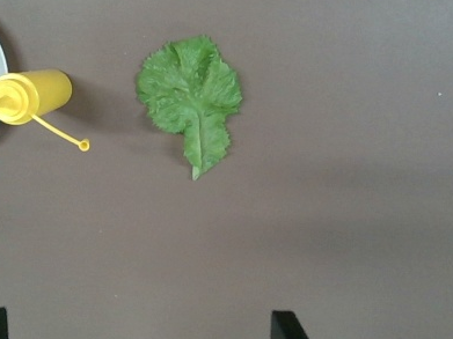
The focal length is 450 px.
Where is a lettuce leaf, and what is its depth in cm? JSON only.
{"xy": [191, 96], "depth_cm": 52.5}
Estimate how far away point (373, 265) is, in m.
0.594
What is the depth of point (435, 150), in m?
0.555
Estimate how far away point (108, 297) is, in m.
0.614
